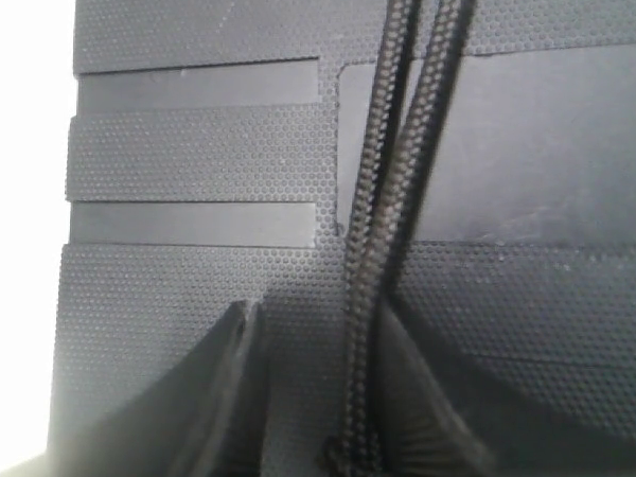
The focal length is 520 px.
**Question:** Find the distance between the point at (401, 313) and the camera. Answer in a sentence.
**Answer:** The point at (401, 313) sits 106 mm from the camera.

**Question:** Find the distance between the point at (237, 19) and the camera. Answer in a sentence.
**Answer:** The point at (237, 19) sits 129 mm from the camera.

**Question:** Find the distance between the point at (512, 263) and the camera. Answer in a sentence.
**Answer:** The point at (512, 263) sits 111 mm from the camera.

